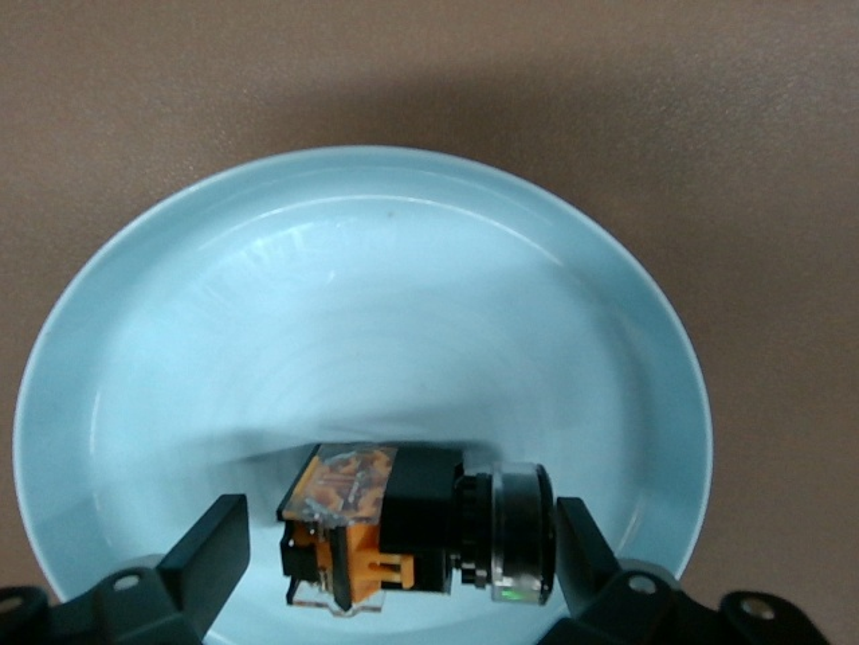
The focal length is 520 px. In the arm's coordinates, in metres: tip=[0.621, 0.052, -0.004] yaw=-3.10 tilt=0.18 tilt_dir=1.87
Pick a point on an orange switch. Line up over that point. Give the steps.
Orange switch: pixel (418, 524)
Where the gripper would land: (401, 520)
Offset right in the picture: about 0.005 m
Offset up in the picture: about 0.025 m
Picture right, in the arm's axes = (cos(yaw), sin(yaw)) = (cos(-3.10), sin(-3.10)) = (-0.999, -0.042)
Picture up, in the arm's axes = (-sin(yaw), cos(yaw)) = (0.042, -0.999)
Move = offset right * picture right + offset up * picture up = 0.005 * (-0.999, -0.042) + 0.025 * (0.042, -0.999) = (-0.004, -0.025) m
Target = tip + move = (0.621, 0.052) + (-0.004, -0.025) = (0.617, 0.027) m
Length of the move = sqrt((-0.004)^2 + (-0.025)^2) = 0.025 m
Already lined up (within 0.02 m)? 0.025 >= 0.02, so no
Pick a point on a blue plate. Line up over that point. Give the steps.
Blue plate: pixel (161, 323)
Where the gripper would land: (401, 520)
Offset right in the picture: about -0.060 m
Offset up in the picture: about 0.070 m
Picture right, in the arm's axes = (cos(yaw), sin(yaw)) = (cos(-3.10), sin(-3.10)) = (-0.999, -0.042)
Picture up, in the arm's axes = (-sin(yaw), cos(yaw)) = (0.042, -0.999)
Move = offset right * picture right + offset up * picture up = -0.060 * (-0.999, -0.042) + 0.070 * (0.042, -0.999) = (0.063, -0.067) m
Target = tip + move = (0.621, 0.052) + (0.063, -0.067) = (0.684, -0.015) m
Length of the move = sqrt(0.063^2 + (-0.067)^2) = 0.092 m
Already lined up (within 0.02 m)? 0.092 >= 0.02, so no
